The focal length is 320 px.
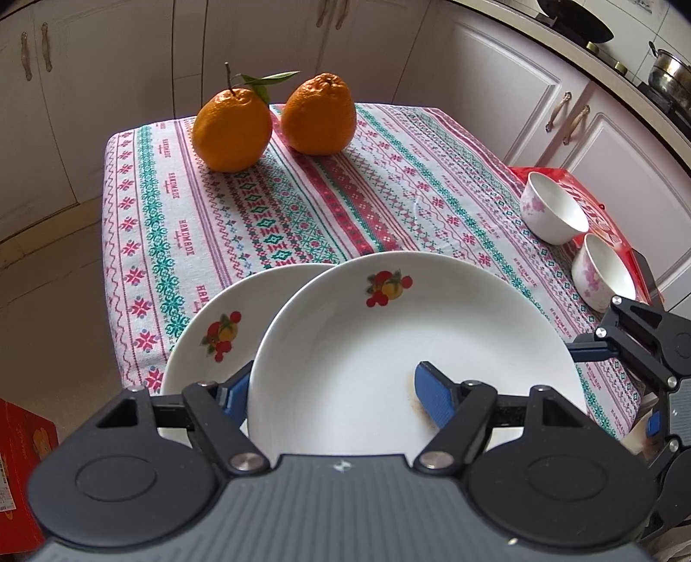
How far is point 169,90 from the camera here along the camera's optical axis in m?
0.665

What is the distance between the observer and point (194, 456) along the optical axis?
5.8 cm

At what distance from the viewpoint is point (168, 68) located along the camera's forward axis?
60.8 centimetres

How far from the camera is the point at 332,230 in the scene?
27.7cm

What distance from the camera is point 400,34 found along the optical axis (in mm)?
858

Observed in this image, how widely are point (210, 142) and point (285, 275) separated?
165mm

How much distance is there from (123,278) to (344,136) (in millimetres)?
253

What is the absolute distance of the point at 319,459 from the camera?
59mm

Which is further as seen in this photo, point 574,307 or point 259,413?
point 574,307

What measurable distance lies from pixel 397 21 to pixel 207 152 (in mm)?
1017

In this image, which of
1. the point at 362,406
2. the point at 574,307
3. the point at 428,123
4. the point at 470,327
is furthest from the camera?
the point at 428,123

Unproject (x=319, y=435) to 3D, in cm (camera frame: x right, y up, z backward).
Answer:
(-1.0, -6.4, -13.3)

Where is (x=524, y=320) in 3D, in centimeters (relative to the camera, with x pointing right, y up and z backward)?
(10.8, -1.8, -16.8)

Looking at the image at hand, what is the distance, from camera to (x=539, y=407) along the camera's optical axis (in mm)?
80

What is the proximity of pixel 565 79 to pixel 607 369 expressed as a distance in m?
0.772

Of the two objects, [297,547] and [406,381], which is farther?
[406,381]

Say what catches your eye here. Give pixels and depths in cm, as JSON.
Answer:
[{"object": "white plate", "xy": [388, 337], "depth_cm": 16.8}, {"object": "red box", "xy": [592, 202], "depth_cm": 55.6}, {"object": "table", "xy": [302, 207], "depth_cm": 28.2}]

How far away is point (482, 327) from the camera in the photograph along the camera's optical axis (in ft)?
0.585
